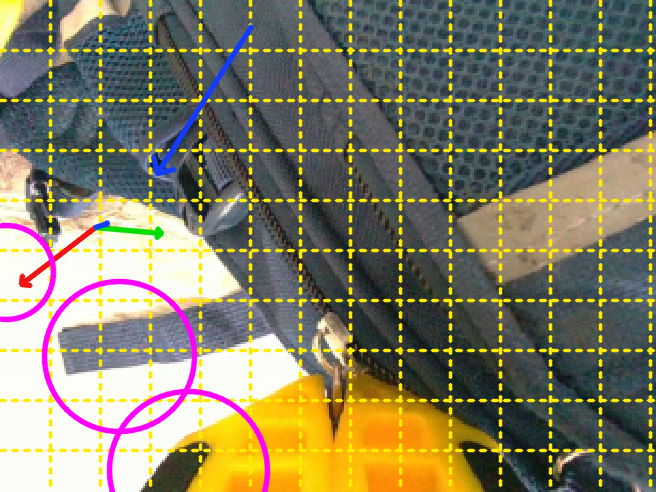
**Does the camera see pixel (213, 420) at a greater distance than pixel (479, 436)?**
yep

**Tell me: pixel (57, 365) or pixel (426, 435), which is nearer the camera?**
pixel (426, 435)

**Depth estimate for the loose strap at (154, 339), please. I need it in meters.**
0.205

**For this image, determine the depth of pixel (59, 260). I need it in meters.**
0.219

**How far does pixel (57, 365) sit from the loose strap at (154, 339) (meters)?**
0.064

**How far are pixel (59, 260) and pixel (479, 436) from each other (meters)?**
0.234

